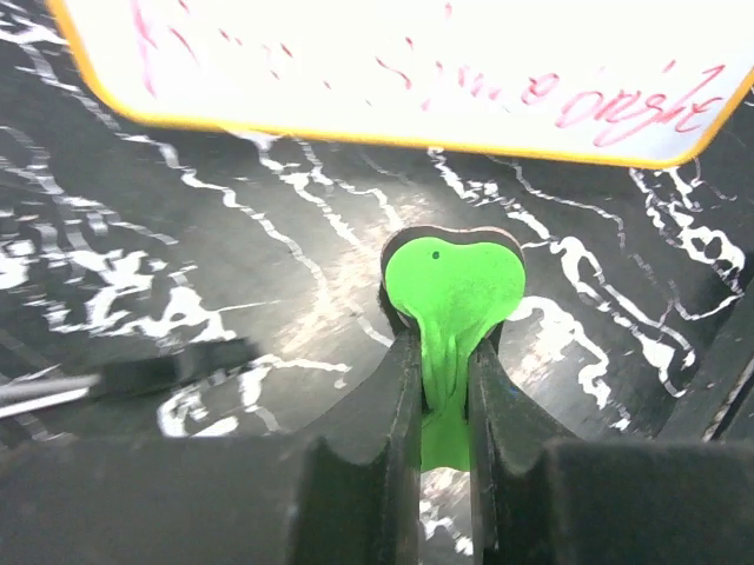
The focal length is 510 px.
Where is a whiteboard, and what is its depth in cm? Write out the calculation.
Pixel: (595, 81)
Edges: (87, 84), (752, 84)
Apparent size = 752 - 87 = 665 px
Physical size ≈ 29.7 cm
Distance from the camera = focal length × physical size / apparent size = 510 × 29.7 / 665 = 22.8 cm
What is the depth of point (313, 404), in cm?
25.8
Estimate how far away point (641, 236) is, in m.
0.304
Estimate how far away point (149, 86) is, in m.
0.216
